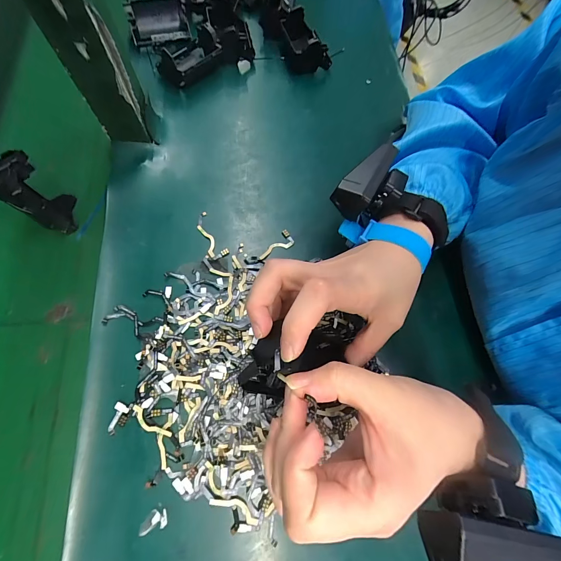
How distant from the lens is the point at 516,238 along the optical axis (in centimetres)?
23.2

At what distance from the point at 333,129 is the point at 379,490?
1.194ft

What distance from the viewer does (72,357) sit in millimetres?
260

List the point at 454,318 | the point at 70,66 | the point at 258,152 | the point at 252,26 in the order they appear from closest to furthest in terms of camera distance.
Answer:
the point at 70,66
the point at 454,318
the point at 258,152
the point at 252,26

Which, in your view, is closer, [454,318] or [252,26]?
[454,318]

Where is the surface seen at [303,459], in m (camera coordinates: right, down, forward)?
(0.010, 0.082, 0.140)

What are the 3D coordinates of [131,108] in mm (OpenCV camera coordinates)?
(-141, -162, 271)

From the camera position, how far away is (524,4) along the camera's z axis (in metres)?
1.727

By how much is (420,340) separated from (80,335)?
0.316 m

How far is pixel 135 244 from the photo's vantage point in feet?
0.942

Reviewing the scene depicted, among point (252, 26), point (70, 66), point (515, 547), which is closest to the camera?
point (515, 547)

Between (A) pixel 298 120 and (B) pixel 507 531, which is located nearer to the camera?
(B) pixel 507 531

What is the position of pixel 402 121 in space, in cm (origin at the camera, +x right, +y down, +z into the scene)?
(15.5, -20.4, 38.1)

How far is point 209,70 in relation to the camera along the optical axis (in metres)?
0.357

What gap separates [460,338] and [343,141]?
25.4 centimetres

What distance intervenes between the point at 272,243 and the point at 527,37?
267 millimetres

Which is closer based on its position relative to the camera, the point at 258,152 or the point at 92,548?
the point at 92,548

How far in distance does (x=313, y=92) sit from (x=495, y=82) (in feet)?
0.657

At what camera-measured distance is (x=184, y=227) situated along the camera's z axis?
0.972 ft

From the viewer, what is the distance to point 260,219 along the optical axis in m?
0.309

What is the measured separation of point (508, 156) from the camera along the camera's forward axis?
234 millimetres

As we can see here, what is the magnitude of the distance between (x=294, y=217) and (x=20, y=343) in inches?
10.85

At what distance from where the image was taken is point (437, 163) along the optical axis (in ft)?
0.870
